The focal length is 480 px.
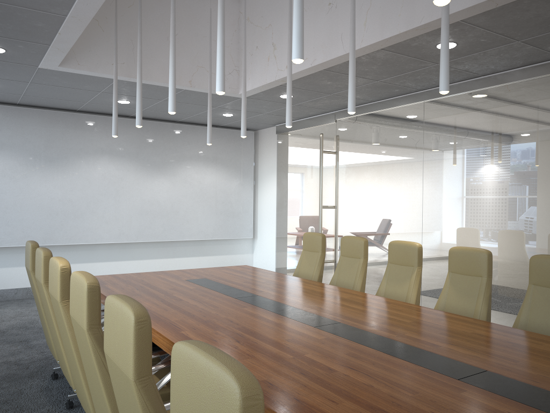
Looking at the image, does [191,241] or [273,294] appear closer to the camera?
[273,294]

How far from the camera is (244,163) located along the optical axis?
1094 centimetres

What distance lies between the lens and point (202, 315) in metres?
3.81

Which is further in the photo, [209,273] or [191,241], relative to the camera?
[191,241]

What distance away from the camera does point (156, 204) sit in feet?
32.2

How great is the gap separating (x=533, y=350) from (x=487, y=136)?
154 inches

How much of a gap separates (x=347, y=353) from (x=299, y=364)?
1.22 feet

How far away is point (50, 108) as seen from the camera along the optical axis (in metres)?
8.88

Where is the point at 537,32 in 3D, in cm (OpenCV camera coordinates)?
(258, -170, 467)

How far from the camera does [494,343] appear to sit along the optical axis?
10.3 feet

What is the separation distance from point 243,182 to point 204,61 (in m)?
4.16

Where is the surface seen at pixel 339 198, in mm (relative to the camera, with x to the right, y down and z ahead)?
(1184, -143, 8716)

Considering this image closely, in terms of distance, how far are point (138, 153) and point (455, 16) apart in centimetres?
692

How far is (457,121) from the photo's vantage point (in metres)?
6.65

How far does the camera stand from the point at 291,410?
2.10m

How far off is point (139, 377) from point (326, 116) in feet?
25.4

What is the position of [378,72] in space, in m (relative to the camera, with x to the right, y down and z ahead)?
(1.34, -1.73, 6.17)

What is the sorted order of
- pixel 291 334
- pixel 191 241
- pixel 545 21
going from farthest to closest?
pixel 191 241 > pixel 545 21 > pixel 291 334

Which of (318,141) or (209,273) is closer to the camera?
(209,273)

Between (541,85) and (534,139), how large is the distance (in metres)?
0.64

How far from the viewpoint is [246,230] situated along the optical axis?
11.0 meters

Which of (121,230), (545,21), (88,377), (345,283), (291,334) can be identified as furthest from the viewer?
(121,230)

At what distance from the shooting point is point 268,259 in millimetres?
10800
